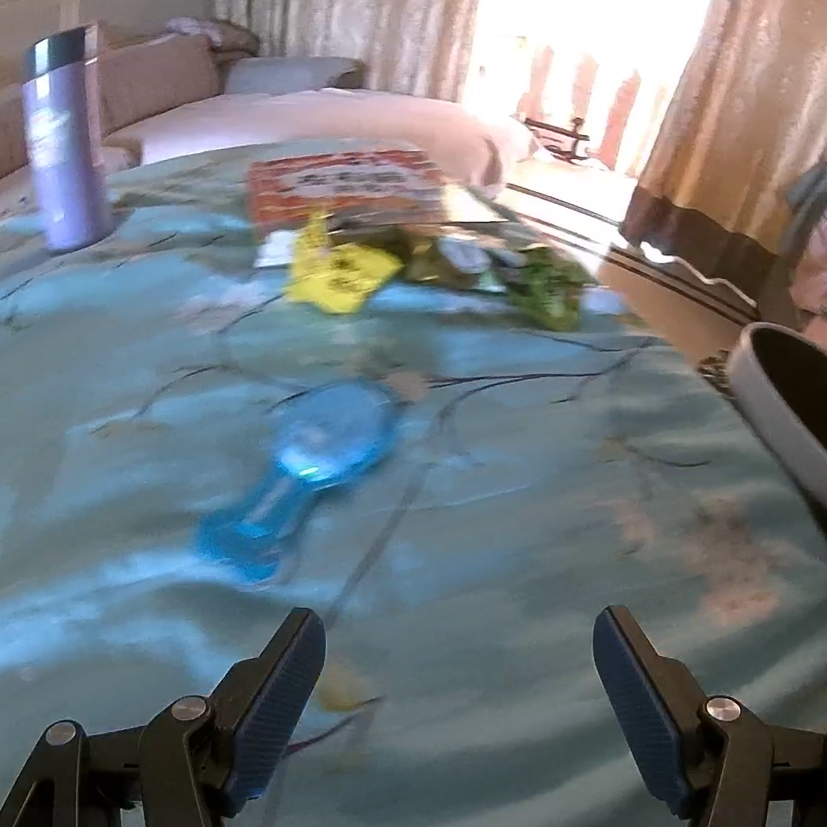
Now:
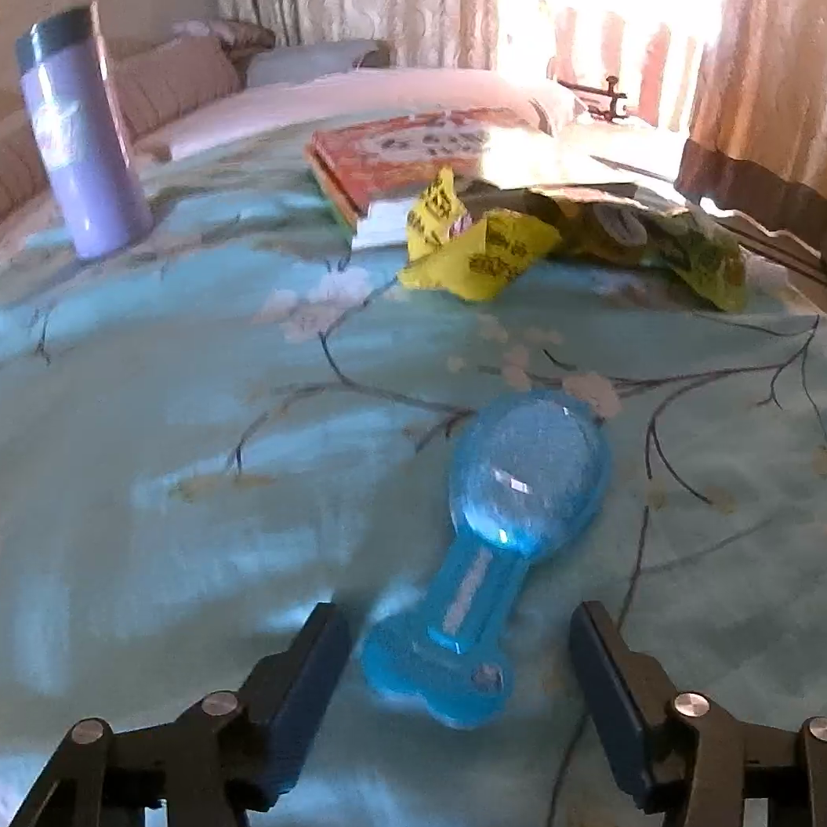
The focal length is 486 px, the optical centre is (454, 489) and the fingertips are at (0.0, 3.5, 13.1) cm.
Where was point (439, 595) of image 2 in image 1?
[251, 503]
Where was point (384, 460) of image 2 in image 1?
[242, 419]
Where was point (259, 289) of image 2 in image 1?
[182, 293]
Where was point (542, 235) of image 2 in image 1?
[386, 264]
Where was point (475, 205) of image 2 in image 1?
[342, 239]
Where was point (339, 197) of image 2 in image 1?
[259, 222]
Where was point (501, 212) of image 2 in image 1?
[349, 247]
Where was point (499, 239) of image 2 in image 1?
[349, 266]
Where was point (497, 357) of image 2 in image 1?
[342, 356]
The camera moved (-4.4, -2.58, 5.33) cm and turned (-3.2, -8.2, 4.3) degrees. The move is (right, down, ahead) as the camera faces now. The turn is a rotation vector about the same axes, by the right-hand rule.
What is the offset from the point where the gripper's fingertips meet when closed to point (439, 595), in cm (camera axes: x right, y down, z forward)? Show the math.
Match in image 1: (251, 503)
Lens distortion: too large to triangulate
Depth ≈ 11.8 cm
Right of the camera = (x - centre x) * depth / focal length = (439 - 454) * 11.8 / 486 = -0.4 cm
Down from the camera = (y - centre y) * depth / focal length = (595 - 489) * 11.8 / 486 = 2.6 cm
From the fingertips = (right, down, depth) - fingertips = (-0.4, 2.6, 11.8) - (0.0, 3.5, 13.1) = (-0.4, -0.9, -1.3) cm
If I closed now, would that point be between the fingertips? maybe
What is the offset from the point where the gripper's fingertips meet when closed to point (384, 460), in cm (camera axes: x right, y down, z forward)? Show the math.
Match in image 1: (242, 419)
Lens distortion: too large to triangulate
Depth ≈ 14.9 cm
Right of the camera = (x - centre x) * depth / focal length = (384 - 454) * 14.9 / 486 = -2.1 cm
Down from the camera = (y - centre y) * depth / focal length = (460 - 489) * 14.9 / 486 = -0.9 cm
From the fingertips = (right, down, depth) - fingertips = (-2.1, -0.9, 14.9) - (0.0, 3.5, 13.1) = (-2.1, -4.4, 1.8) cm
If I closed now, would that point be between the fingertips? no
